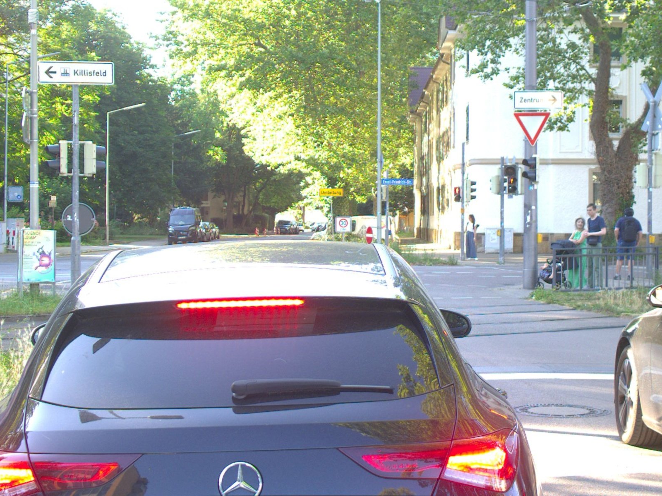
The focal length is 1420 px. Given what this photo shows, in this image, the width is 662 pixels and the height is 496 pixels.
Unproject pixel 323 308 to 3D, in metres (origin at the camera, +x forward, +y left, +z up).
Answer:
(4.08, 0.02, -0.17)

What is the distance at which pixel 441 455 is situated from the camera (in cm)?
372

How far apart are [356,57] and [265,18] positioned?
430 centimetres

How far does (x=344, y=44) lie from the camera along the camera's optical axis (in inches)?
2418

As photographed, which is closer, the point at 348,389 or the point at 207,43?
the point at 348,389

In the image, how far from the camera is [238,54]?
67.0 metres

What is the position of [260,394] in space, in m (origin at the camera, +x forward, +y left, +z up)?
(3.84, 0.19, -0.40)

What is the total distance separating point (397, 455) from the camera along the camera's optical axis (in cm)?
369

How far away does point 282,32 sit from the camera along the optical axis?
63.6 metres

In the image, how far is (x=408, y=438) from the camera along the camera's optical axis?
3.72 metres

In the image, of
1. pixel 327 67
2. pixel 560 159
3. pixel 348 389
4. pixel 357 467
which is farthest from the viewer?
pixel 327 67

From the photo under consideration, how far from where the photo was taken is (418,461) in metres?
3.75

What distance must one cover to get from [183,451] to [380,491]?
1.71 ft

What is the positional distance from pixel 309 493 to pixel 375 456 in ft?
0.73

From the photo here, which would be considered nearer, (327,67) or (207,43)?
(207,43)

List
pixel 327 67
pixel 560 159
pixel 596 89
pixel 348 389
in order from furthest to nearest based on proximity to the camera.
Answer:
pixel 327 67 → pixel 560 159 → pixel 596 89 → pixel 348 389

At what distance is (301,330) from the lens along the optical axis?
4061mm

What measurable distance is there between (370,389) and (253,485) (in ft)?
1.48

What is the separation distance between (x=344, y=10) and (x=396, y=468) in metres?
67.5

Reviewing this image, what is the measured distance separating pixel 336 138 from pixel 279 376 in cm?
5984

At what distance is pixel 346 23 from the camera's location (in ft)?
211

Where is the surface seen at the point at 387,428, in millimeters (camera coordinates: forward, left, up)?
(3762, -151, -477)

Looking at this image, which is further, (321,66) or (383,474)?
(321,66)
